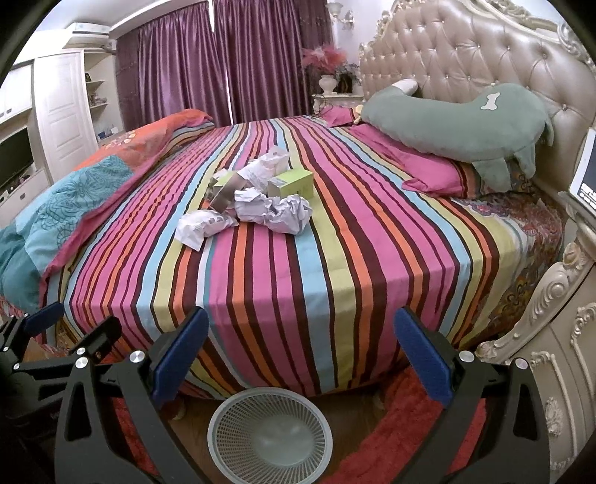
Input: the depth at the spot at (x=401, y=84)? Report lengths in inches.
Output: It's about 32.4 inches away.
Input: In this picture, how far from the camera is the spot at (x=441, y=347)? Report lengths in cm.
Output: Depth: 7.1 centimeters.
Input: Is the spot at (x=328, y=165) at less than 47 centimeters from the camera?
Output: nope
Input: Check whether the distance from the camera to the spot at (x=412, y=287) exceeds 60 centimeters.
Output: nope
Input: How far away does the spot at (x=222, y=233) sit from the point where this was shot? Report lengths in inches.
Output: I'd estimate 15.5 inches.
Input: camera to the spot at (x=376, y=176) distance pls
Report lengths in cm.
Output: Roughly 53.6 centimeters from the viewpoint.
